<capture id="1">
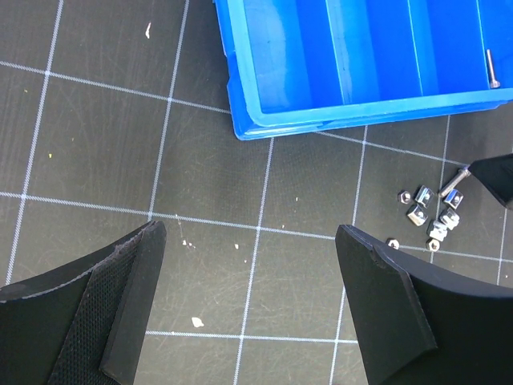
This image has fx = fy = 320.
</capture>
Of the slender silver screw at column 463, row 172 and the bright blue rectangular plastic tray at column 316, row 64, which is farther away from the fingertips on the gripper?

slender silver screw

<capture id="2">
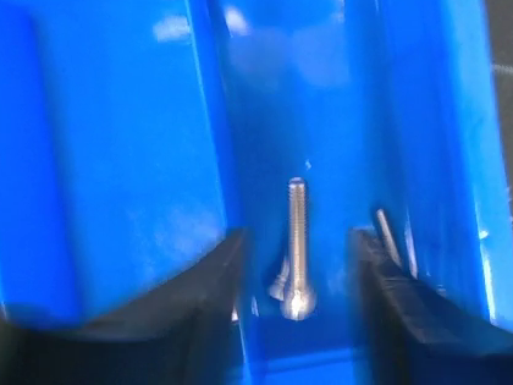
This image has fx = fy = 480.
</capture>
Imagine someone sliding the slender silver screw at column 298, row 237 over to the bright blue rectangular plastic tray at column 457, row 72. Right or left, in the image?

right

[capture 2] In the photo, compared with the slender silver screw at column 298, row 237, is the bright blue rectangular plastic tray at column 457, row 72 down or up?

up

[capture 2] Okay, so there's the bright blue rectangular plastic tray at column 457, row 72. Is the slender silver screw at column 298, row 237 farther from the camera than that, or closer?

farther

